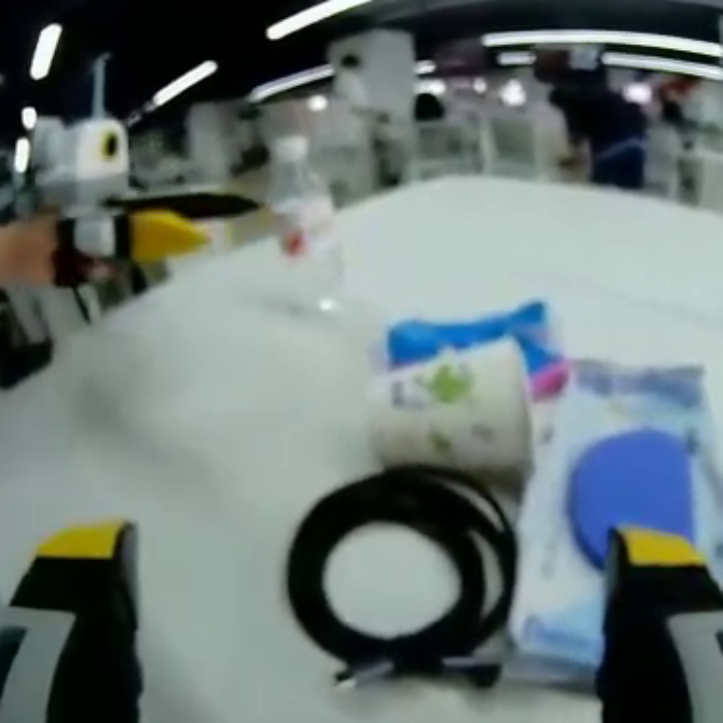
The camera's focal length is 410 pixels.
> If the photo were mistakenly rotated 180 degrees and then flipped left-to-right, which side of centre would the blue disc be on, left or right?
Right
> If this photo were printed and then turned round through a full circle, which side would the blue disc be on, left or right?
Right
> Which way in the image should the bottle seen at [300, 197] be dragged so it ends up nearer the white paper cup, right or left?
Right
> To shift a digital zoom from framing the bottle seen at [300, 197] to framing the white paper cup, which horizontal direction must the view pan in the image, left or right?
Right
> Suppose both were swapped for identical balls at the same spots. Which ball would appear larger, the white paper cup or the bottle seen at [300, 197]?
The white paper cup
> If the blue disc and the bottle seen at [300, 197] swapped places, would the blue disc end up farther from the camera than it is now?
Yes
